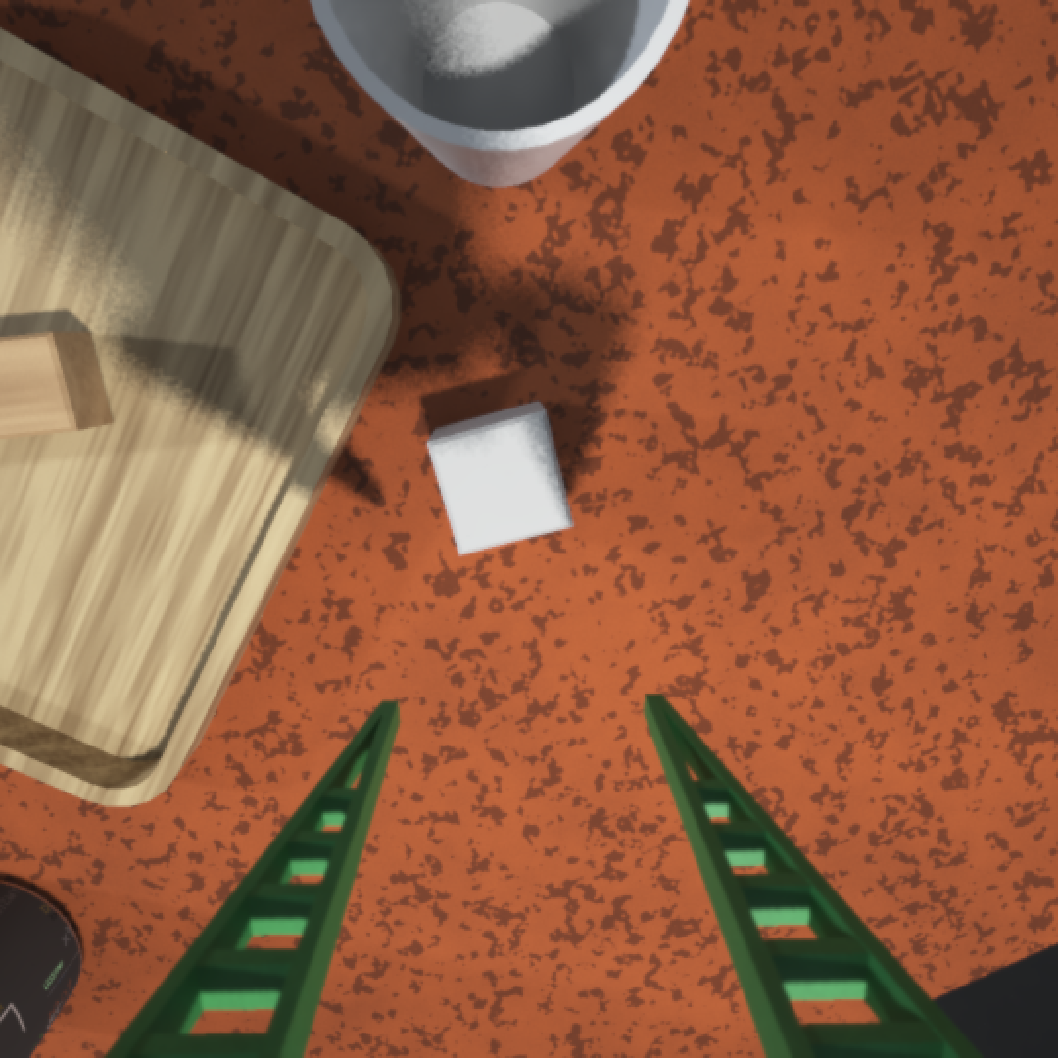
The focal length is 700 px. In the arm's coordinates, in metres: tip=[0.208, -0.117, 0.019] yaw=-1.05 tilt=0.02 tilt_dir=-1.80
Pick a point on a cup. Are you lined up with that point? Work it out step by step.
Cup: at (498, 71)
Spot straight below the gripper: (511, 562)
Error right in the image ≈ 0.001 m
Error up in the image ≈ 0.141 m
Image right, in the arm's axes = (cos(yaw), sin(yaw)) = (cos(-1.05), sin(-1.05)) = (0.498, -0.867)
Image up, in the arm's axes = (-sin(yaw), cos(yaw)) = (0.867, 0.498)
Move = error right · image right + error up · image up = 0.001 · (0.498, -0.867) + 0.141 · (0.867, 0.498) = (0.123, 0.069) m
Target = tip + move = (0.208, -0.117) + (0.123, 0.069) = (0.331, -0.048) m
Distance to move = √(0.123² + 0.069²) = 0.141 m
Lined up (within 0.02 m)? 0.141 ≥ 0.02, so no
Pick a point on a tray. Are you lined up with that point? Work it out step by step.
Tray: at (102, 529)
Spot straight below the gripper: (511, 562)
Error right in the image ≈ -0.130 m
Error up in the image ≈ 0.017 m
Image right, in the arm's axes = (cos(yaw), sin(yaw)) = (cos(-1.05), sin(-1.05)) = (0.498, -0.867)
Image up, in the arm's axes = (-sin(yaw), cos(yaw)) = (0.867, 0.498)
Move = error right · image right + error up · image up = -0.130 · (0.498, -0.867) + 0.017 · (0.867, 0.498) = (-0.050, 0.121) m
Target = tip + move = (0.208, -0.117) + (-0.050, 0.121) = (0.158, 0.004) m
Distance to move = √((-0.050)² + 0.121²) = 0.131 m
Lined up (within 0.02 m)? 0.131 ≥ 0.02, so no
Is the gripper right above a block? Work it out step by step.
Block: at (500, 479)
Spot straight below the gripper: (511, 562)
Error right in the image ≈ -0.002 m
Error up in the image ≈ 0.035 m
Image right, in the arm's axes = (cos(yaw), sin(yaw)) = (cos(-1.05), sin(-1.05)) = (0.498, -0.867)
Image up, in the arm's axes = (-sin(yaw), cos(yaw)) = (0.867, 0.498)
Move = error right · image right + error up · image up = -0.002 · (0.498, -0.867) + 0.035 · (0.867, 0.498) = (0.029, 0.019) m
Target = tip + move = (0.208, -0.117) + (0.029, 0.019) = (0.237, -0.098) m
Distance to move = √(0.029² + 0.019²) = 0.035 m
Lined up (within 0.02 m)? 0.035 ≥ 0.02, so no
